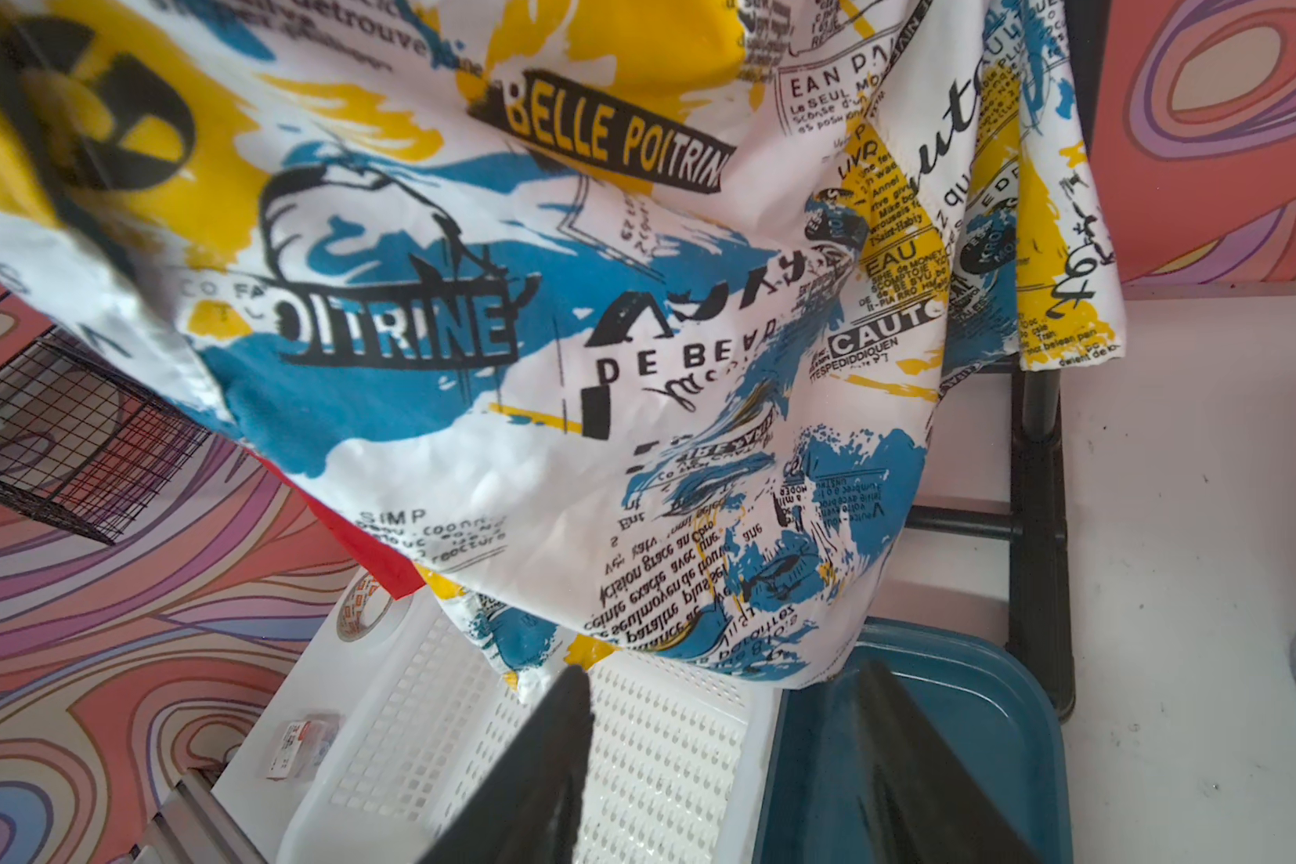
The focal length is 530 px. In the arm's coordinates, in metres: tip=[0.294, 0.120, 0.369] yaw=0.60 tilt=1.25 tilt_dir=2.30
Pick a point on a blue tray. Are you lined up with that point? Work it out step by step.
Blue tray: pixel (972, 685)
Going straight down, the gripper lands: below the picture
Gap right in the picture ~ 0.064 m
Gap up in the picture ~ 0.091 m
Picture right, in the arm's axes = (cos(yaw), sin(yaw)) = (cos(0.60), sin(0.60)) = (0.825, 0.565)
Picture up, in the arm's axes = (-sin(yaw), cos(yaw)) = (-0.565, 0.825)
Move = gap right * picture right + gap up * picture up = 0.064 * (0.825, 0.565) + 0.091 * (-0.565, 0.825) = (0.001, 0.111) m
Goal = tip + move = (0.294, 0.120) + (0.001, 0.111) = (0.295, 0.231) m
Length of the move = sqrt(0.001**2 + 0.111**2) = 0.111 m
Lined up (within 0.02 m)? 0.111 >= 0.02, so no
